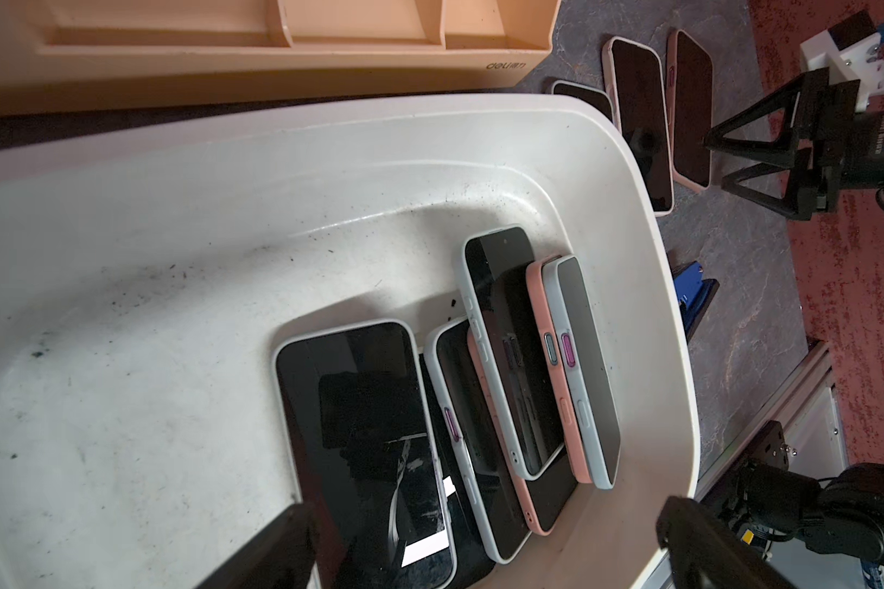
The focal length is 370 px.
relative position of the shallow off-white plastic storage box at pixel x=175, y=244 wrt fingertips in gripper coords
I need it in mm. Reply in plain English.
145 mm left, 38 mm up and 100 mm forward, relative to the hand.

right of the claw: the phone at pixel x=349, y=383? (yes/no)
no

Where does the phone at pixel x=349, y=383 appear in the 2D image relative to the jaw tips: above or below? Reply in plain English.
In the 2D image, the phone at pixel x=349, y=383 is above the jaw tips.

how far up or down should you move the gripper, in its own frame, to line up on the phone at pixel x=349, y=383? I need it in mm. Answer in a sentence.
The gripper's vertical error to the phone at pixel x=349, y=383, expressed in its own frame, is 34 mm down.

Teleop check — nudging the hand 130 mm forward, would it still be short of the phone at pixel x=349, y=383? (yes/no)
no

